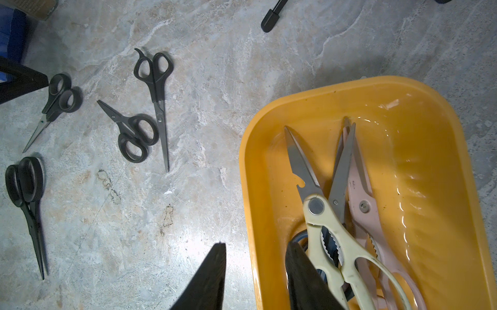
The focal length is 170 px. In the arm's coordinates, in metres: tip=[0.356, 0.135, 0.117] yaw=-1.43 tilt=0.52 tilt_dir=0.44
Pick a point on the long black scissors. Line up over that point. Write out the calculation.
Long black scissors: pixel (156, 78)
Where the gripper would land: (268, 206)
Gap right in the picture ≈ -0.158 m
Gap up in the picture ≈ 0.152 m
Picture right, in the arm's axes = (cos(yaw), sin(yaw)) = (cos(-1.43), sin(-1.43)) = (0.140, -0.990)
Picture up, in the arm's axes = (-sin(yaw), cos(yaw)) = (0.990, 0.140)
Move = gap right * picture right + gap up * picture up = -0.158 * (0.140, -0.990) + 0.152 * (0.990, 0.140) = (0.128, 0.178) m
Target = tip + move = (0.356, 0.135) + (0.128, 0.178) = (0.484, 0.313) m
Distance to move = sqrt(0.128^2 + 0.178^2) = 0.219 m
Lined up before the move (within 0.02 m)? 0.219 >= 0.02, so no
